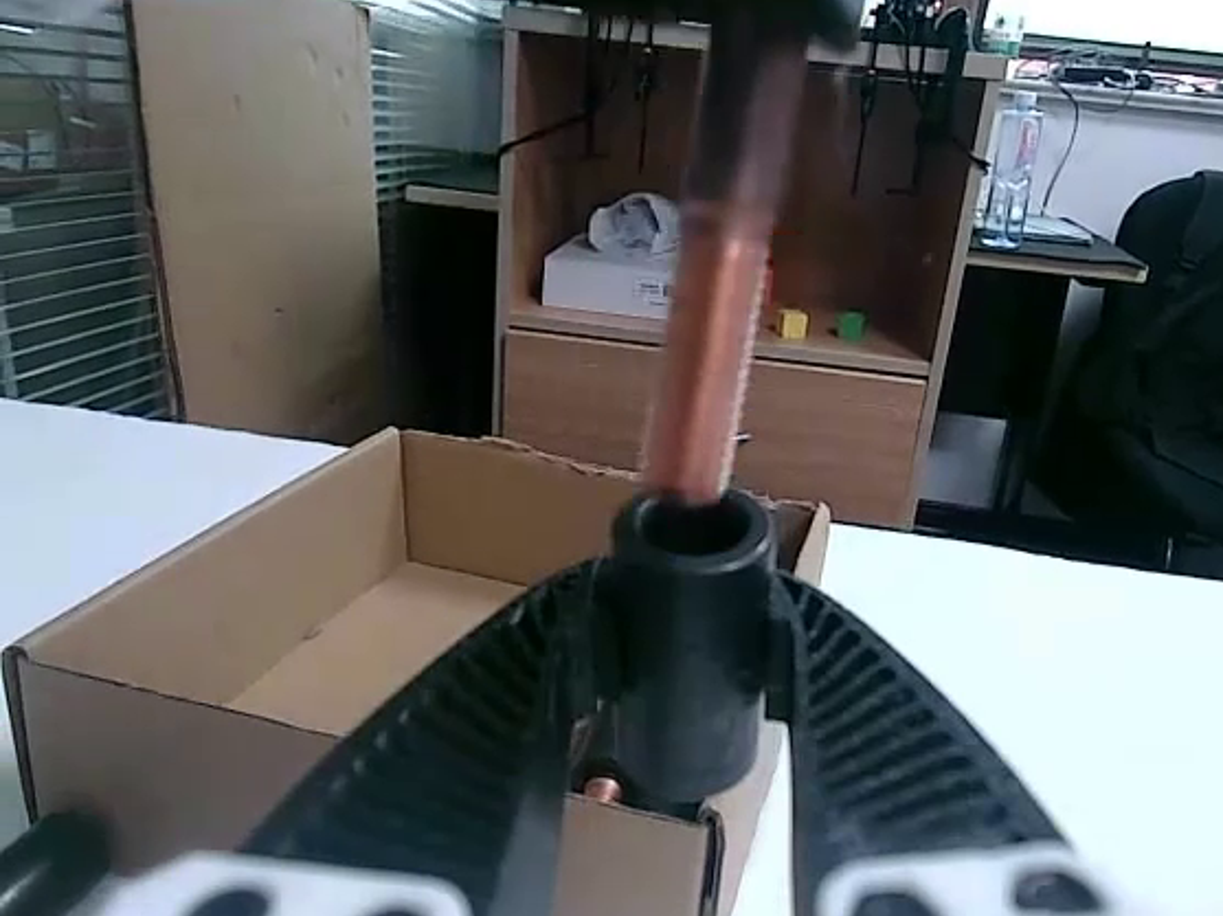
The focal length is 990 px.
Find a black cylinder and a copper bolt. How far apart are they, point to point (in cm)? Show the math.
Black cylinder: at (690, 567), depth ≈ 11.3 cm
Copper bolt: at (754, 71), depth ≈ 10.1 cm
Gap across the image ≈ 5.2 cm
Depth gap = 11.3 - 10.1 = 1.2 cm
Distance = sqrt(gap across the image^2 + depth gap^2) = sqrt(5.2^2 + 1.2^2) = 5.3 cm
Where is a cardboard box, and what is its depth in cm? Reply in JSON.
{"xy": [286, 675], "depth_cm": 27.3}
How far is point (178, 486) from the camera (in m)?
0.377
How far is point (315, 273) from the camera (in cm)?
101.0
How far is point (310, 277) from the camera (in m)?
1.001
